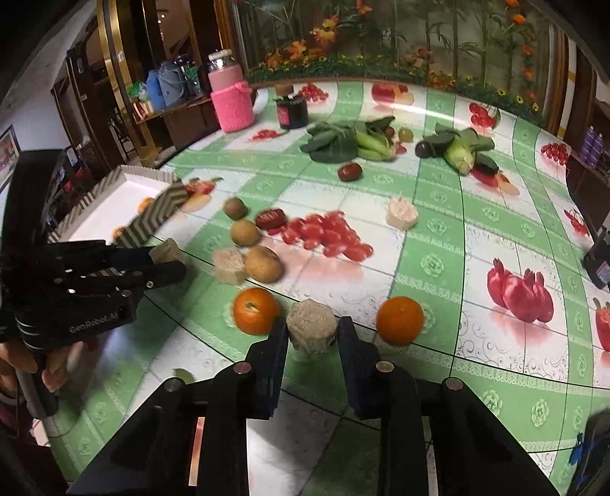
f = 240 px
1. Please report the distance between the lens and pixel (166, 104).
about 1.084 m
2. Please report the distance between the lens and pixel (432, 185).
about 0.239 m
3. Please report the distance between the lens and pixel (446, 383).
about 0.065 m
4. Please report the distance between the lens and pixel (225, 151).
about 0.352 m
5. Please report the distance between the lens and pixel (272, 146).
about 0.337 m
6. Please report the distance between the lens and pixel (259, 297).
about 0.138 m
